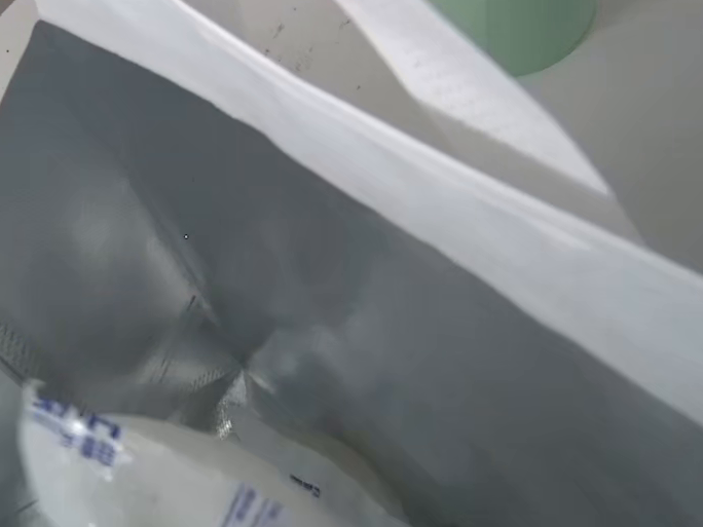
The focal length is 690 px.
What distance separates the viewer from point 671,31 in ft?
1.514

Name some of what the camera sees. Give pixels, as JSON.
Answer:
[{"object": "loop handle", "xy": [473, 96]}]

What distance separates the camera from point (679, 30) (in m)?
0.460

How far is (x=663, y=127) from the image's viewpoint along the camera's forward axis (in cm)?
43.8

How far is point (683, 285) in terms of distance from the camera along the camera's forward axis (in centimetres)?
10.9
